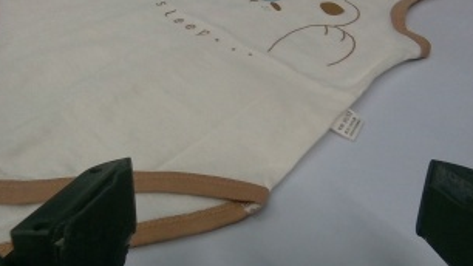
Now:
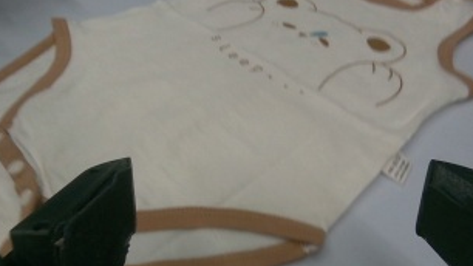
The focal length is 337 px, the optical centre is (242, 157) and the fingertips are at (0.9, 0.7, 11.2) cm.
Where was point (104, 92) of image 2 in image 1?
[31, 58]
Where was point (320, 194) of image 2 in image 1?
[266, 153]
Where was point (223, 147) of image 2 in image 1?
[162, 110]
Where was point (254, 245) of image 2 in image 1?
[191, 207]
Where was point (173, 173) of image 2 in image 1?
[106, 139]
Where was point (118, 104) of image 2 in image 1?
[47, 70]
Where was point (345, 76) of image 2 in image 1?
[296, 38]
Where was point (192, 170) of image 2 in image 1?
[127, 135]
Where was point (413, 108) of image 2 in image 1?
[364, 67]
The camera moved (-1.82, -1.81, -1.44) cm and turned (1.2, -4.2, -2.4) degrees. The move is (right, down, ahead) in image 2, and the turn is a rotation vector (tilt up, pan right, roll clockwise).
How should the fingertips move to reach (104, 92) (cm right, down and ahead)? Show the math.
In image 1: (31, 58)
Lens distortion: small
Corrected for the turn = (31, 58) rotated by (-1.2, 4.2, 2.4) degrees = (69, 62)
Parallax in x = 69 - 104 = -35 px
Pixels from centre = 69 - 242 = -173 px
Depth = (focal length · move right - pixels from centre · move ahead) / parallax = (337 · (-1.82) - (-173) · (-1.44)) / (-35) = (-613.34 - 249.12) / (-35) = -862.46 / (-35) = 24.6 cm
Right of the camera = (x - centre x) · depth / focal length = (104 - 242) · 24.6 / 337 = -10.1 cm
Down from the camera = (y - centre y) · depth / focal length = (92 - 157) · 24.6 / 337 = -4.7 cm
From the fingertips = (right, down, depth) - fingertips = (-10.1, -4.7, 24.6) - (0.9, 0.7, 11.2) = (-11.0, -5.4, 13.4) cm
Would the fingertips close on that exact spot? no
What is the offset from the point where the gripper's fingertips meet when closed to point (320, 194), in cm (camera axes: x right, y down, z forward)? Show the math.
In image 1: (266, 153)
Lens distortion: small
Corrected for the turn = (266, 153) rotated by (-1.2, 4.2, 2.4) degrees = (291, 162)
Parallax in y = 162 - 194 = -32 px
Pixels from centre = 162 - 157 = 5 px
Depth = (focal length · move down - pixels from centre · move ahead) / parallax = (337 · (-1.81) - 5 · (-1.44)) / (-32) = (-609.97 - (-7.2)) / (-32) = -602.77 / (-32) = 18.8 cm
Right of the camera = (x - centre x) · depth / focal length = (320 - 242) · 18.8 / 337 = 4.4 cm
Down from the camera = (y - centre y) · depth / focal length = (194 - 157) · 18.8 / 337 = 2.1 cm
From the fingertips = (right, down, depth) - fingertips = (4.4, 2.1, 18.8) - (0.9, 0.7, 11.2) = (3.5, 1.4, 7.6) cm
Would the fingertips close on that exact spot? no
